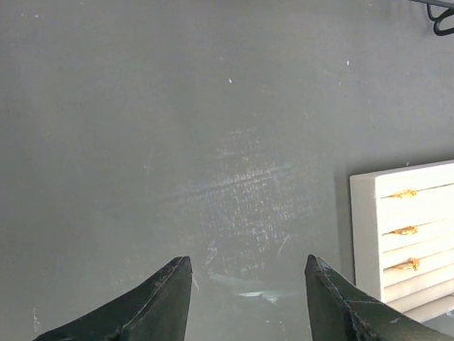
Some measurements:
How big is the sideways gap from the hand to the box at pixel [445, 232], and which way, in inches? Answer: right 7.3
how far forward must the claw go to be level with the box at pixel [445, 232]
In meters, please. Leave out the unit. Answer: 0.136
